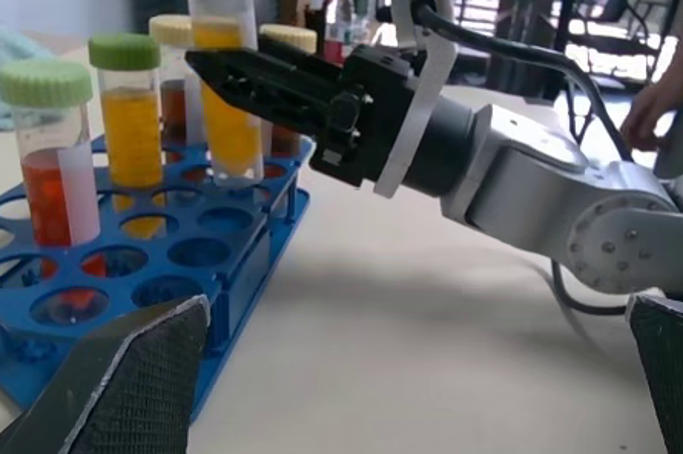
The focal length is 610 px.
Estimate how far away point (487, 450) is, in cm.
24.7
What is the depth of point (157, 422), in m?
0.081
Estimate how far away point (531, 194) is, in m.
0.286
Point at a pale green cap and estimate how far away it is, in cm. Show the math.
Position in the image: (123, 51)
Edge pixels: (89, 52), (158, 52)
Apparent size = 158 - 89 = 69 px
Actual size ~ 3.2 cm
Distance = focal length * actual size / apparent size = 610 * 3.2 / 69 = 28.3 cm
